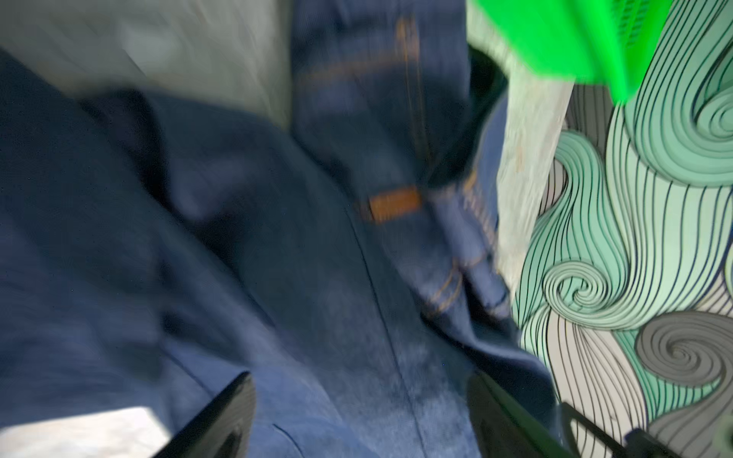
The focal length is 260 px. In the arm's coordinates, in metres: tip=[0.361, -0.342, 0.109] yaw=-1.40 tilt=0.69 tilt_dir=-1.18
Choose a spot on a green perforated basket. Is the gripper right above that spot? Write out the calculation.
Green perforated basket: at (589, 42)
Going straight down, the gripper lands at: (261, 279)
Offset right in the image ~ 0.241 m
Offset up in the image ~ 0.149 m
Image right, in the arm's axes = (cos(yaw), sin(yaw)) = (cos(-1.40), sin(-1.40)) = (0.170, -0.985)
Image up, in the arm's axes = (-sin(yaw), cos(yaw)) = (0.985, 0.170)
Move = offset right * image right + offset up * image up = 0.241 * (0.170, -0.985) + 0.149 * (0.985, 0.170) = (0.188, -0.212) m
Target = tip + move = (0.361, -0.342) + (0.188, -0.212) = (0.549, -0.554) m
Distance to move = sqrt(0.188**2 + (-0.212)**2) = 0.283 m
Lined up (within 0.02 m)? 0.283 >= 0.02, so no
